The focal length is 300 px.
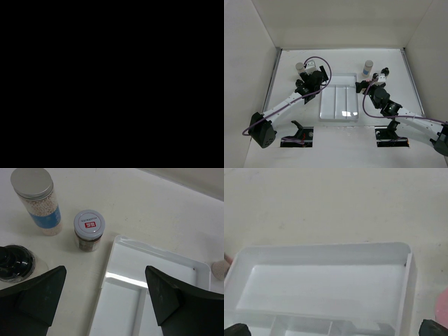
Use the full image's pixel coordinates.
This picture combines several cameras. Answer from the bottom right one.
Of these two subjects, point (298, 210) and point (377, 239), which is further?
point (298, 210)

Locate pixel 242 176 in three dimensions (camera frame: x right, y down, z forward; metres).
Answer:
(-0.206, -0.164, 0.688)

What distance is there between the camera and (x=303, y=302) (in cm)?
41.5

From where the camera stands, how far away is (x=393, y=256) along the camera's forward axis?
0.39 meters

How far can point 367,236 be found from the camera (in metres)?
0.45

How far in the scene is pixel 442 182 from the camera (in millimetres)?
461

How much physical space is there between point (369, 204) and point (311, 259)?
0.13 m

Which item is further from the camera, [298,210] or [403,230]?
[298,210]

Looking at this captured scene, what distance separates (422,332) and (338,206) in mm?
392

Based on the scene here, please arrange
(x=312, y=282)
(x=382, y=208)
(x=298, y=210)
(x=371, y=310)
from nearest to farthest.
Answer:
(x=371, y=310) < (x=312, y=282) < (x=382, y=208) < (x=298, y=210)

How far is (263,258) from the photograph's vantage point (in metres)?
0.48

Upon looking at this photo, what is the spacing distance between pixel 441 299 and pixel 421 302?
0.12m

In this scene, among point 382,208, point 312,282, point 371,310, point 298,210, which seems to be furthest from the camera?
point 298,210

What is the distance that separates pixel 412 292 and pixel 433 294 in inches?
1.01

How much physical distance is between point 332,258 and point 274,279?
0.10 meters

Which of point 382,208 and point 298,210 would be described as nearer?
point 382,208

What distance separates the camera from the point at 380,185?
1.663 ft

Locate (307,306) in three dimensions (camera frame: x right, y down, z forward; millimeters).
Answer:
(-39, 75, 409)

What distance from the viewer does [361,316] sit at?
0.37 meters

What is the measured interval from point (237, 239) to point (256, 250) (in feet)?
0.36

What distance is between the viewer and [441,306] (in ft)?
0.76

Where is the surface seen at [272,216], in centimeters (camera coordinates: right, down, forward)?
(-11.6, -6.2, 56.1)

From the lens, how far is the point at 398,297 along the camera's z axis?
1.202 feet
